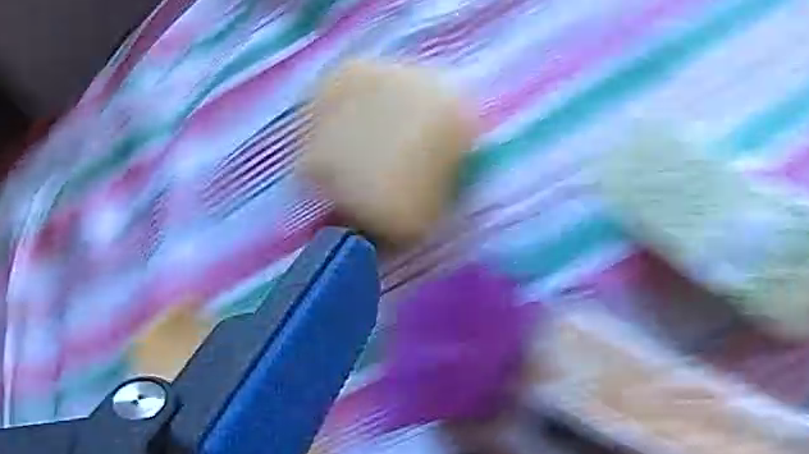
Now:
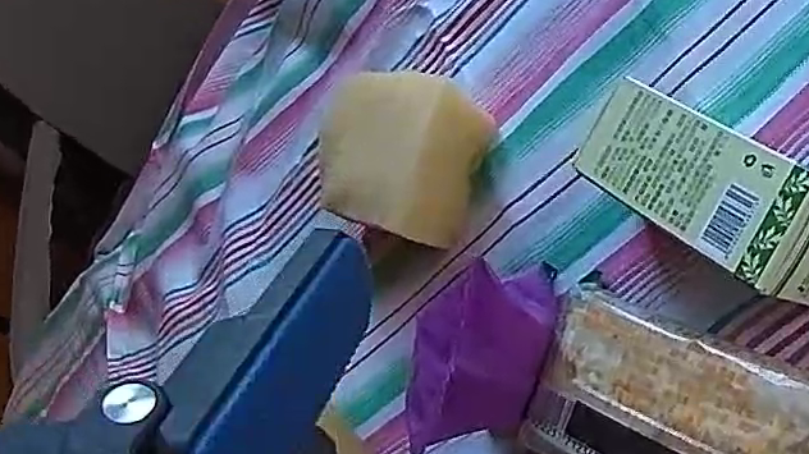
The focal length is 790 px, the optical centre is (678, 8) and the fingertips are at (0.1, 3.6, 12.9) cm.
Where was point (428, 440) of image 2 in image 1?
[386, 427]
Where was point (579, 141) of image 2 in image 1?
[580, 158]
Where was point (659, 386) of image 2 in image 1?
[639, 399]
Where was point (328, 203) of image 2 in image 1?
[297, 179]
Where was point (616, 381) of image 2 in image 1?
[595, 390]
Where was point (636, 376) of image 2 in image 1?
[616, 387]
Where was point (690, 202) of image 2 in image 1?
[685, 229]
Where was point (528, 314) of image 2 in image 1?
[509, 316]
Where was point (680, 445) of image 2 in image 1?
out of view
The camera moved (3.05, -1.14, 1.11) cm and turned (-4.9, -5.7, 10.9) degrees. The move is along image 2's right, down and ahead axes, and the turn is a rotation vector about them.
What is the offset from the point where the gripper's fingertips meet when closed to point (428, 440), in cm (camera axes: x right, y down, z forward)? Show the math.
In image 1: (386, 427)
Lens distortion: too large to triangulate
Depth: about 17.1 cm
Right of the camera: about -6.3 cm
Down from the camera: about 11.0 cm
Offset = (right, down, depth) - fingertips = (-6.3, 11.0, 17.1) - (0.1, 3.6, 12.9) = (-6.4, 7.4, 4.2) cm
Between the fingers? no
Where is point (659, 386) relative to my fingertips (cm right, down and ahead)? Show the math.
In image 1: (639, 399)
Lens distortion: noticeable, but triangulation still works here
Corrected for the turn = (639, 399) rotated by (4.9, 5.7, -10.9) degrees = (783, 313)
Disparity in x = 783 - 659 = 124 px
Pixels from centre = 783 - 678 = 105 px
Depth = (focal length * move right - pixels from centre * move ahead) / disparity = (790 * 3.05 - 105 * 1.11) / 124 = (2409.5 - 116.55) / 124 = 2292.95 / 124 = 18.5 cm
Right of the camera: about -0.5 cm
Down from the camera: about 9.7 cm
Offset = (right, down, depth) - fingertips = (-0.5, 9.7, 18.5) - (0.1, 3.6, 12.9) = (-0.6, 6.1, 5.6) cm
Between the fingers? no
